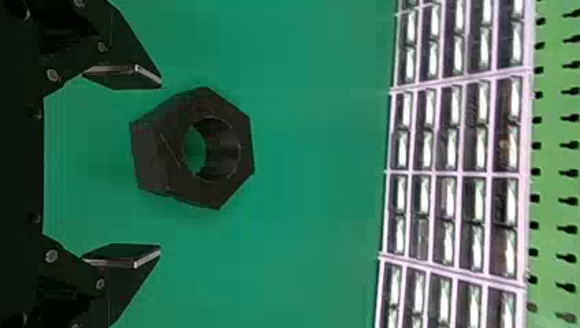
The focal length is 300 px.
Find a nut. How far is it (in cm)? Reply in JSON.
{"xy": [160, 155], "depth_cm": 20.4}
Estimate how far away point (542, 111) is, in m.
0.55
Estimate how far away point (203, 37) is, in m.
0.28
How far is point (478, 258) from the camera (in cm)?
46.5
